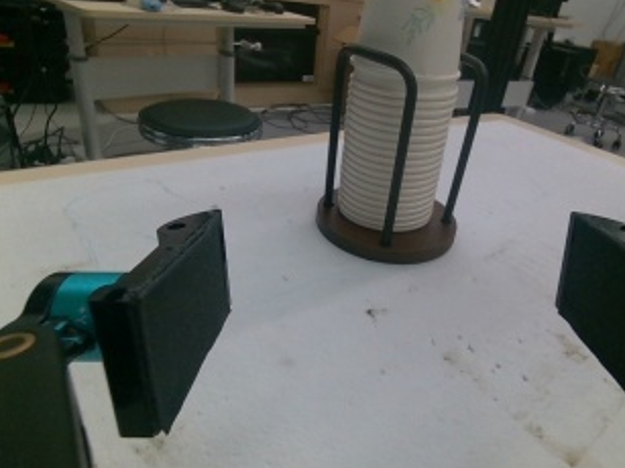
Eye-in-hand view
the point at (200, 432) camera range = 180 millimeters.
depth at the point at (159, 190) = 358 millimeters.
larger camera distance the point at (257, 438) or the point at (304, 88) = The point at (304, 88).
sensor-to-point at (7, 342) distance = 66 millimeters.
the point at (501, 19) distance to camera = 1276 millimeters.
